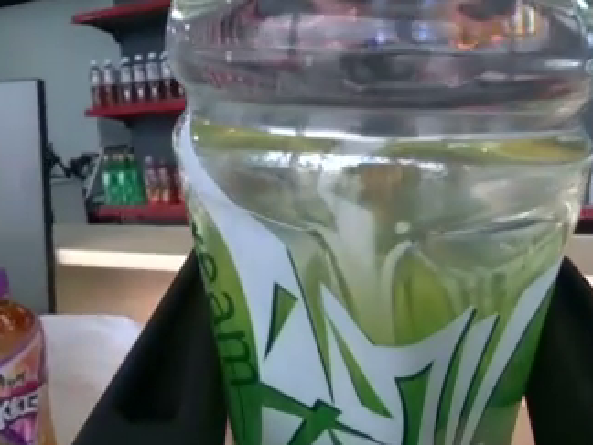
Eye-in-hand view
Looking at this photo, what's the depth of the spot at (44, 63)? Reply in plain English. Measured from the camera, the spot at (44, 63) is 3.85 metres away.
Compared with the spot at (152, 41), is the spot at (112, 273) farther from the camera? no
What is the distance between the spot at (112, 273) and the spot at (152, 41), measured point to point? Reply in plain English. The real-world distance between the spot at (112, 273) and the spot at (152, 41) is approximately 1.60 metres.
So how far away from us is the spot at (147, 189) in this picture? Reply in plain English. Relative to the camera, the spot at (147, 189) sits at a depth of 2.36 metres.
